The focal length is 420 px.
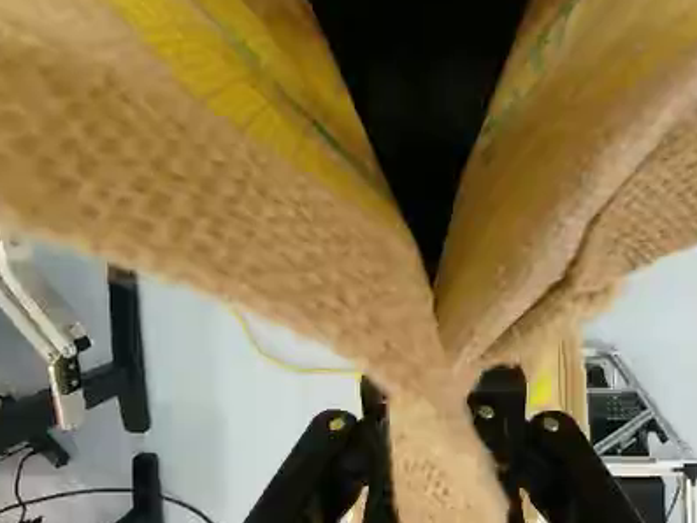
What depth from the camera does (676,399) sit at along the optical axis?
3.257ft

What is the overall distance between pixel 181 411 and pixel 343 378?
60.2 centimetres

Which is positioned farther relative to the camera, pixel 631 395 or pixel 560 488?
pixel 631 395

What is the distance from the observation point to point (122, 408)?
1604 millimetres

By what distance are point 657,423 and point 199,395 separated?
1357 mm

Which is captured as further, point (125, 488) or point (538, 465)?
point (125, 488)

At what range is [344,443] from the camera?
0.412 ft

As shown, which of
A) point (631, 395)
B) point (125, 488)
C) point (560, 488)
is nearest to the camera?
point (560, 488)

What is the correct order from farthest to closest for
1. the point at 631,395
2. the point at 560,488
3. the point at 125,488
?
the point at 125,488, the point at 631,395, the point at 560,488

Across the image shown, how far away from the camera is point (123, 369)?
1.576m

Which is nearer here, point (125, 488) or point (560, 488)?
point (560, 488)

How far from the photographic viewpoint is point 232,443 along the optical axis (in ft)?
4.976

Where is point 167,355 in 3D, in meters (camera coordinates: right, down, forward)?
(-0.582, 0.308, 1.559)

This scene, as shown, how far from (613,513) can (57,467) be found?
84.92 inches

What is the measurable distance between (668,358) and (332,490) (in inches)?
48.61

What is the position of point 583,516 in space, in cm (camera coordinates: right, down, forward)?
(5.5, 6.1, 9.1)

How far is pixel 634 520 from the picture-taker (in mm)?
87

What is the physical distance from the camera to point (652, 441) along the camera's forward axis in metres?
0.605

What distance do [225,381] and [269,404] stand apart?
165 millimetres

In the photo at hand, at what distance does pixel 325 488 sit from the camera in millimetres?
124

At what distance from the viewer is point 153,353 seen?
1.580 meters

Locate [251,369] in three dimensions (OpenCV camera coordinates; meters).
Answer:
(-0.296, 0.342, 1.448)

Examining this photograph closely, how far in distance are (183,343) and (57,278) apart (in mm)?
519
